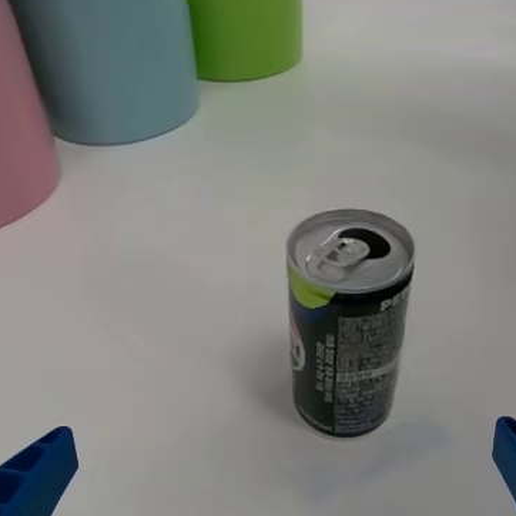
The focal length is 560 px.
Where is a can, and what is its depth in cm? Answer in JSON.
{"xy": [351, 321], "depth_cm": 22.2}
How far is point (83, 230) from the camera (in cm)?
41.8
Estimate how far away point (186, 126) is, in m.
0.531
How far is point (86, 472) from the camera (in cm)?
27.0
